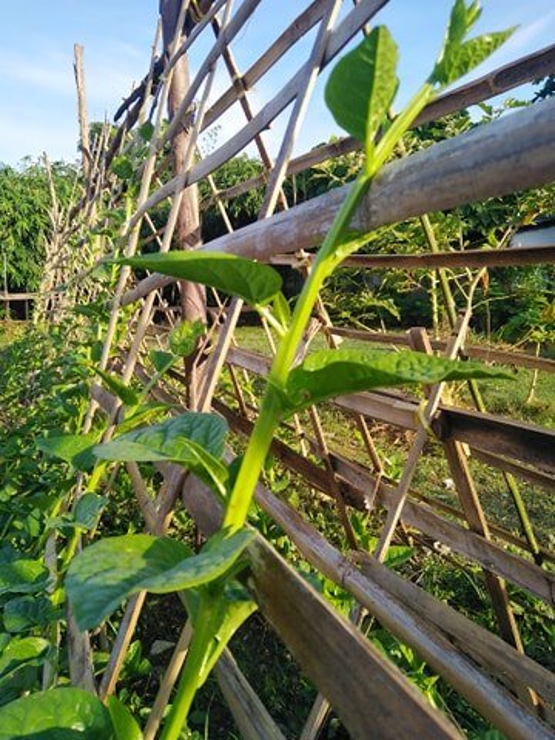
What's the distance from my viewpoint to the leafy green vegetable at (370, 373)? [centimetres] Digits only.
35.7
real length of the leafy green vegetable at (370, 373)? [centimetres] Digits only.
9.0
